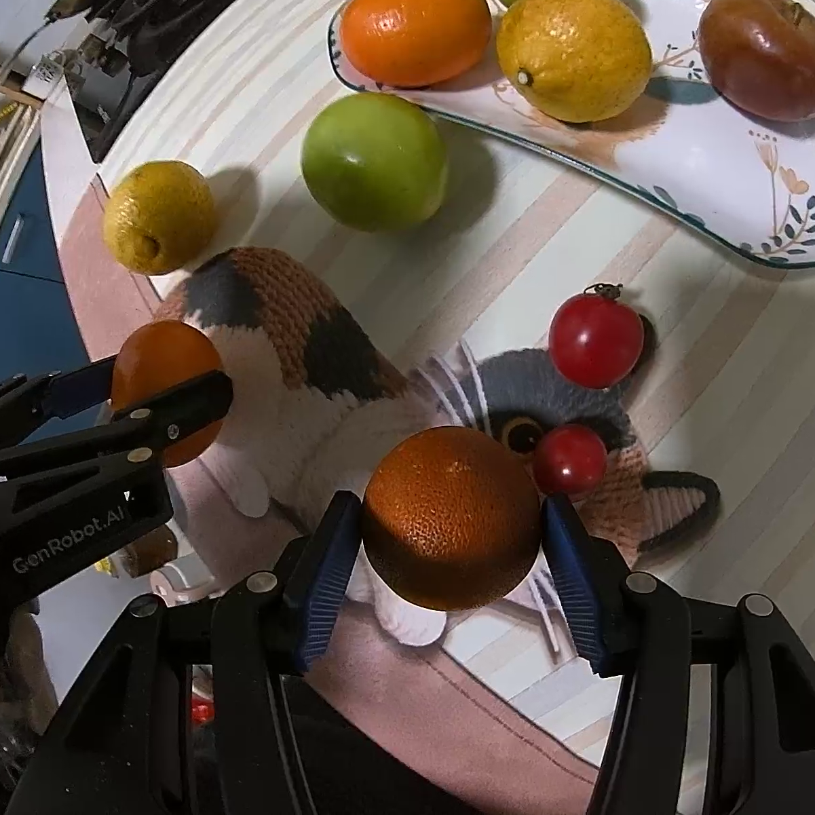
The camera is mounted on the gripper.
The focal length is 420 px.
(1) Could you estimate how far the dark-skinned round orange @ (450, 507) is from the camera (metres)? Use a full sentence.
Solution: From the viewpoint of this photo, the dark-skinned round orange @ (450, 507) is 0.096 metres away.
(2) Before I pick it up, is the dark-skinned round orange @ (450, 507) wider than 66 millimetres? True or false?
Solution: false
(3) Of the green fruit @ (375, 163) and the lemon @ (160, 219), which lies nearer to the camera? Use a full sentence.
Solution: In the depth comparison of the green fruit @ (375, 163) and the lemon @ (160, 219), the closer one is the green fruit.
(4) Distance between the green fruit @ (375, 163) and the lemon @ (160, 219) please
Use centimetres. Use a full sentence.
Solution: The 3D distance between the green fruit @ (375, 163) and the lemon @ (160, 219) comes to 11.0 centimetres.
